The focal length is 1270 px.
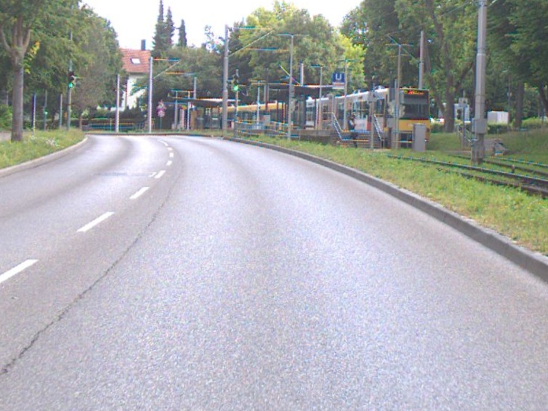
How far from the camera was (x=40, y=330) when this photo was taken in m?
8.94

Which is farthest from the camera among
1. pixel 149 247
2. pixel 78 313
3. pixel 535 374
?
pixel 149 247

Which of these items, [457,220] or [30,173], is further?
[30,173]

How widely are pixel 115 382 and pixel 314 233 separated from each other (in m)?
8.30

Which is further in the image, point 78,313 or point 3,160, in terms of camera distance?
point 3,160

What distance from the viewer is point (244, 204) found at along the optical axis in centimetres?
2019

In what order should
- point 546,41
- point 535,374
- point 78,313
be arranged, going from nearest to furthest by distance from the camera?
point 535,374, point 78,313, point 546,41

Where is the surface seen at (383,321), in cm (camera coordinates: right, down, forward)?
(78, 78, 910)

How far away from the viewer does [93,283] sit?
11224 millimetres

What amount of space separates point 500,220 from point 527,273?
151 inches

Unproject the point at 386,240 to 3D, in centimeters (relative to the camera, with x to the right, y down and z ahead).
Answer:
(129, 39, 1457)

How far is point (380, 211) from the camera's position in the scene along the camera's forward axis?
18694 mm

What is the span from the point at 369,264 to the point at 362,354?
459 centimetres

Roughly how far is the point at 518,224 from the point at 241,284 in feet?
15.5

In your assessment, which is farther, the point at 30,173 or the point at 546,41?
the point at 546,41

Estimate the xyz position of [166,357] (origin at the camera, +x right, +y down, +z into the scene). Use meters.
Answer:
(-0.65, 0.87, 7.81)

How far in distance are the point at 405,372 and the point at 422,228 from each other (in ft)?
28.6

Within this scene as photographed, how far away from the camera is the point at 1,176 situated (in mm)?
27260

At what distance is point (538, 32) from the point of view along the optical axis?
5676 cm

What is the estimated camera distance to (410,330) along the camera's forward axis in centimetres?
880

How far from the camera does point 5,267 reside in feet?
40.6

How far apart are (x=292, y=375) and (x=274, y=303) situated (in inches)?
98.6

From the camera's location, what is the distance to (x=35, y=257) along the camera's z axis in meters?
13.0
